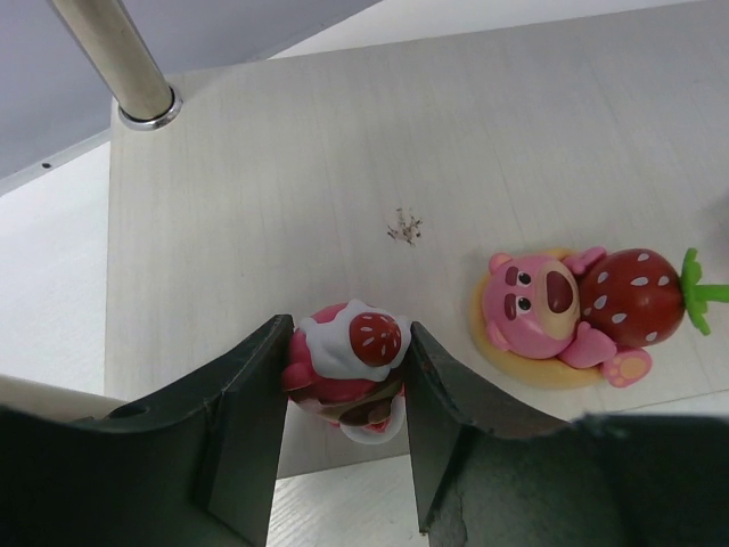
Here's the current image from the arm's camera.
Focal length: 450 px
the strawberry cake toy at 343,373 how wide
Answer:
0.033 m
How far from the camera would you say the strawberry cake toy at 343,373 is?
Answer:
0.116 m
